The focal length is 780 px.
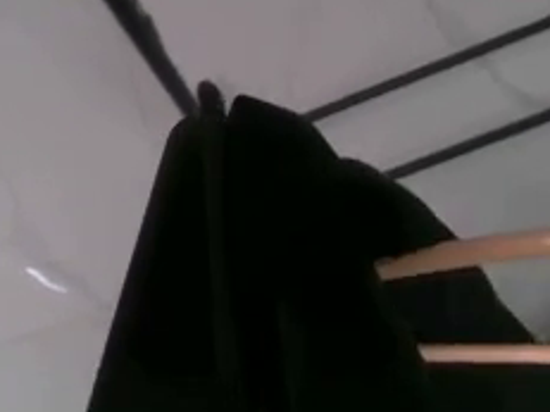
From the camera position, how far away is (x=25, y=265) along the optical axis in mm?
1256

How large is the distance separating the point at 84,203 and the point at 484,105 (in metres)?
0.657

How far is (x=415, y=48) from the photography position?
4.197 feet

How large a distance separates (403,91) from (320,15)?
198 millimetres

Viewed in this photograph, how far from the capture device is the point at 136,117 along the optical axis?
130.3 cm

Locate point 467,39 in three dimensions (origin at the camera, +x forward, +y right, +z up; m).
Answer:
(1.272, 0.304, 0.268)

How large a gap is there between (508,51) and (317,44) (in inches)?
11.67

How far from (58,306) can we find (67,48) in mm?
468

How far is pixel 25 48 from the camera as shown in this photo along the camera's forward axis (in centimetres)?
136.9

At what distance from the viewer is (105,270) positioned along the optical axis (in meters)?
1.236

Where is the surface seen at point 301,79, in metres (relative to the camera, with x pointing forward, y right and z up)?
(1.288, 0.041, 0.210)

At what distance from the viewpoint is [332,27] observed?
1306mm

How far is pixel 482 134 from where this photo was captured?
1.219 m

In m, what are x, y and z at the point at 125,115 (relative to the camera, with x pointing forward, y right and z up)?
(1.307, -0.259, 0.156)

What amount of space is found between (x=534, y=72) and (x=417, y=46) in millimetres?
179

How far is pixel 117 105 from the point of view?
1315 millimetres

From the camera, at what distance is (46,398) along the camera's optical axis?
1.188 meters
